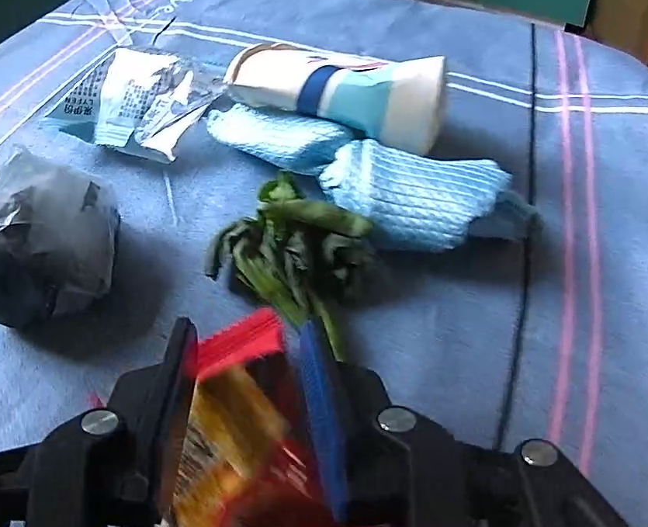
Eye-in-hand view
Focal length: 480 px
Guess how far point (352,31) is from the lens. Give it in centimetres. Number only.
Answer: 31.4
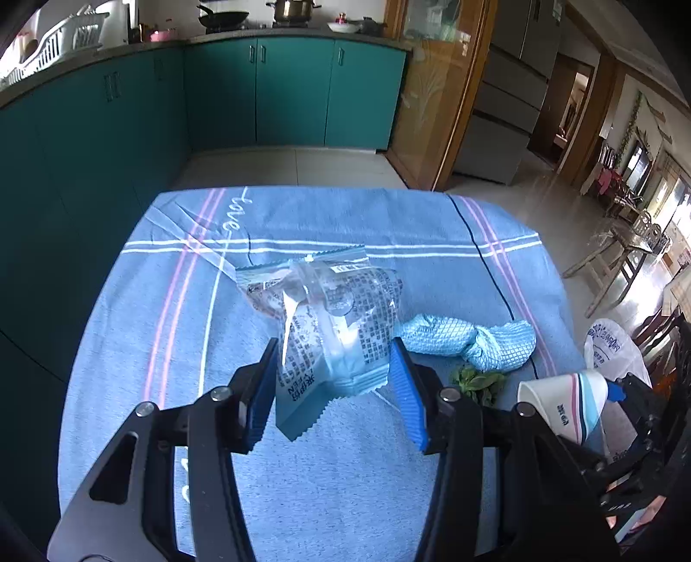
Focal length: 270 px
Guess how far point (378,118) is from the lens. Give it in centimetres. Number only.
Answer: 144.3
